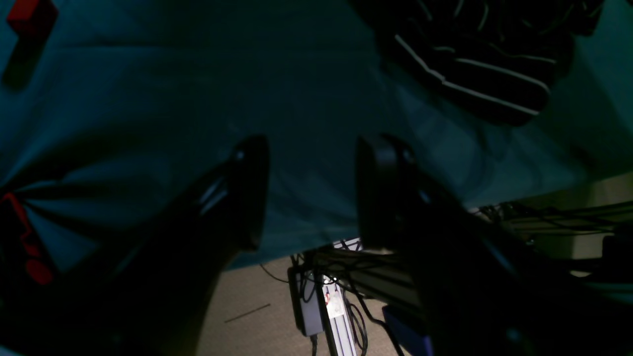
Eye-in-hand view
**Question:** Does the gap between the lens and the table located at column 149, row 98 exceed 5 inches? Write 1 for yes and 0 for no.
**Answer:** 1

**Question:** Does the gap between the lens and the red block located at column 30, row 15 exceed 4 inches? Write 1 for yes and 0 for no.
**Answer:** 1

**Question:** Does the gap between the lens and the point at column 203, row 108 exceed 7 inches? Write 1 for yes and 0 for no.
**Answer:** 1

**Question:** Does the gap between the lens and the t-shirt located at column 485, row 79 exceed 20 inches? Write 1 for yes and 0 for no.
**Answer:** 0

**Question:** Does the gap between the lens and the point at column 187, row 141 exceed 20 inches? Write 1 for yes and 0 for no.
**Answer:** 0

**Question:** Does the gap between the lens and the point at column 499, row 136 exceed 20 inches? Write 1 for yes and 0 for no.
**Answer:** 0

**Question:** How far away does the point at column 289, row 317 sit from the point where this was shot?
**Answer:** ~36.9 inches

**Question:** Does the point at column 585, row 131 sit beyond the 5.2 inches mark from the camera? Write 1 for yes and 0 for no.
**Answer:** 1

